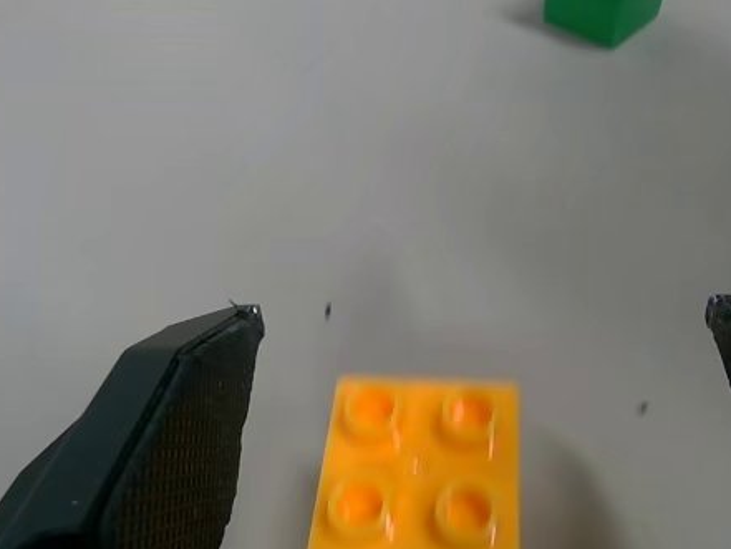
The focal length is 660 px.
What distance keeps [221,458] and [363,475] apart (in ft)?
0.069

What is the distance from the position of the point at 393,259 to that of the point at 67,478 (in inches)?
4.05

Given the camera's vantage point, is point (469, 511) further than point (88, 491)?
Yes

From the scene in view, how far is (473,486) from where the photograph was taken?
0.091m

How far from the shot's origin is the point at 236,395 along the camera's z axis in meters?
0.095

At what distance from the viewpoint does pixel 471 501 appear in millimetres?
93

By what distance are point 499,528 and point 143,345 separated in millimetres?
53

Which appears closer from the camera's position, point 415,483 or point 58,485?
point 58,485

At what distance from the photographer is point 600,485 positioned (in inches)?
4.45

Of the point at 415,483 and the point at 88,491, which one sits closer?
the point at 88,491

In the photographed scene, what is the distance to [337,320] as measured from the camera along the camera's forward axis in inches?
5.73

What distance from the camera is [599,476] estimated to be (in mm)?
114

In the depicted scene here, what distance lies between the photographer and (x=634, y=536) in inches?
4.19

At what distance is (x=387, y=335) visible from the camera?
0.141 metres

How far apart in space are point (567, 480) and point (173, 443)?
0.245 ft

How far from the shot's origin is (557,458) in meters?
0.117

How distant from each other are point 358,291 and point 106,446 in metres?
0.091

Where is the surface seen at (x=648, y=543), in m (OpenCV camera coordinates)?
(0.048, 0.046, 0.105)

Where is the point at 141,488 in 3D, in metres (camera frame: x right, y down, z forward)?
(-0.021, 0.021, 0.064)

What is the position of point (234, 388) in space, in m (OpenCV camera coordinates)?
(-0.018, 0.016, 0.094)
